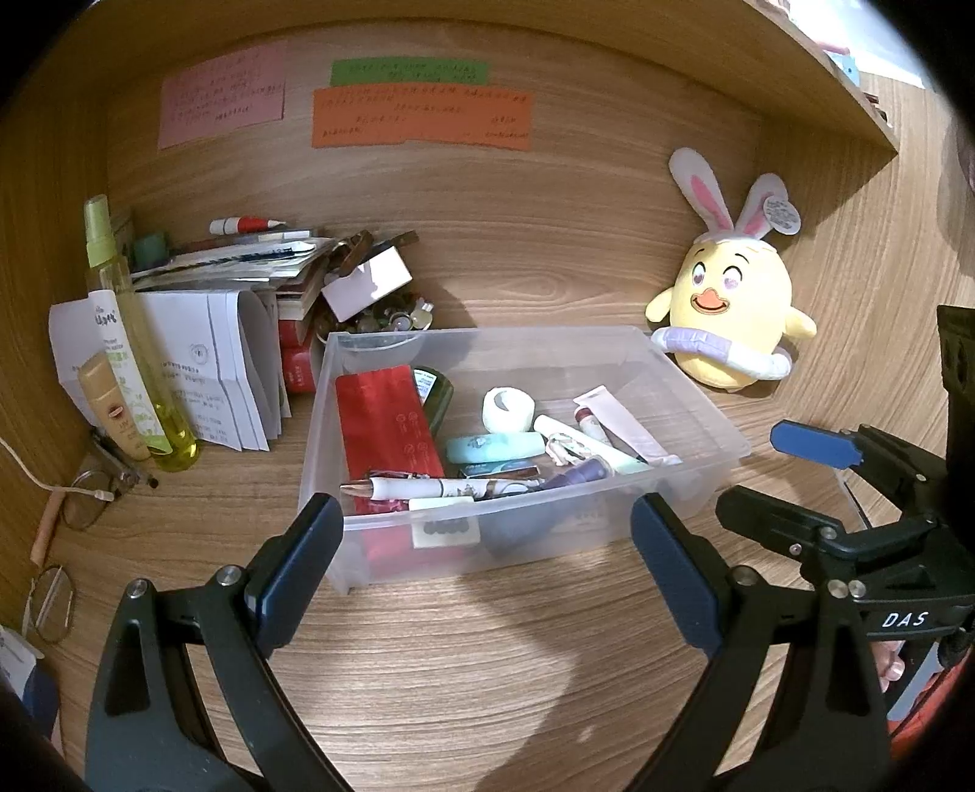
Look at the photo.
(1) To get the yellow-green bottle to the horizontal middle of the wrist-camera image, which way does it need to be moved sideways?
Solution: Right.
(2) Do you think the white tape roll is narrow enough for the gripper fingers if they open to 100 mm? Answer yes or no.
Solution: Yes.
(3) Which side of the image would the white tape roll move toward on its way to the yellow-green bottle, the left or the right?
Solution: Left.
